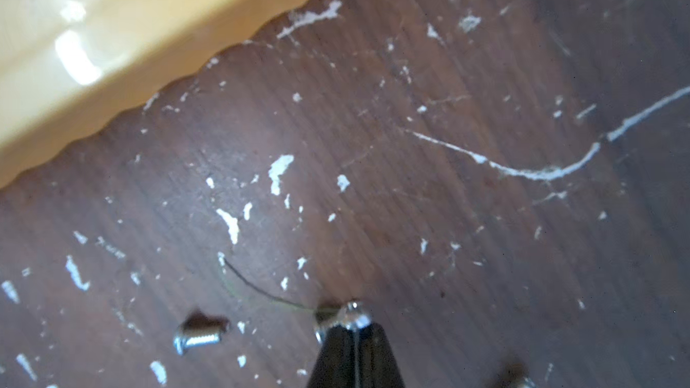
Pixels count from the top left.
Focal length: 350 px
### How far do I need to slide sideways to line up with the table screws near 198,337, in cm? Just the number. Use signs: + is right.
-4.8

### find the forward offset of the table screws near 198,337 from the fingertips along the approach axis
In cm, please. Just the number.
1.1

